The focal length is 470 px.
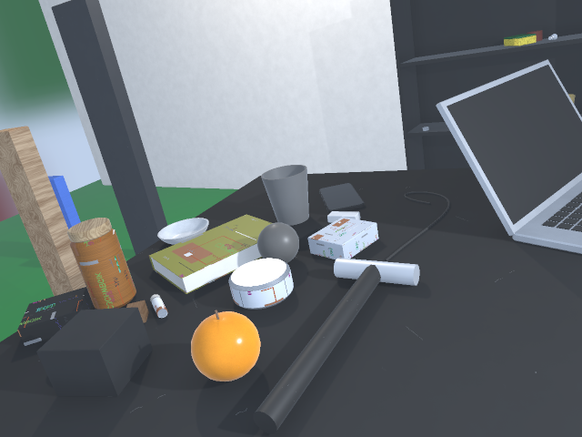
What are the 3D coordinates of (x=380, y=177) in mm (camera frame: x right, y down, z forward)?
(196, -89, 1021)

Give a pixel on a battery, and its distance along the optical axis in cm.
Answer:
[158,306], 63.8 cm

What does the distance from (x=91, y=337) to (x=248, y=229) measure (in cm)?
35.2

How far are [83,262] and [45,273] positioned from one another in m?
1.598

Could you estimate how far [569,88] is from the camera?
193.4cm

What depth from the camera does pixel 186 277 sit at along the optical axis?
26.91 inches

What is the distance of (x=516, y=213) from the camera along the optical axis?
66.1 centimetres

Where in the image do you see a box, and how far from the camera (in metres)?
[343,238], 0.694 metres

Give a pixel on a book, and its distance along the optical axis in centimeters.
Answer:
(210, 254), 73.7 centimeters

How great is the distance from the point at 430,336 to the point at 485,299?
9.1 cm

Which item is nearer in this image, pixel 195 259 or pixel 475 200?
pixel 195 259

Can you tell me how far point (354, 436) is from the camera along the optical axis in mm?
392

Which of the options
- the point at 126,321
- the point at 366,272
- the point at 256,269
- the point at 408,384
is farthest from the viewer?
the point at 256,269

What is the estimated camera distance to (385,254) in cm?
68.5

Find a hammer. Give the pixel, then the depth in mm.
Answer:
(329, 334), 491 mm

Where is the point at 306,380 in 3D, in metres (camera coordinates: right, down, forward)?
(0.014, 0.154, 0.443)

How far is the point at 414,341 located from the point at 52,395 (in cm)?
40.4

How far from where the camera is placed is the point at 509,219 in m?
0.650

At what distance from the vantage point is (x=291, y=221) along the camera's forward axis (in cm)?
85.7

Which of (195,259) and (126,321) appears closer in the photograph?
(126,321)

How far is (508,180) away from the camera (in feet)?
2.217
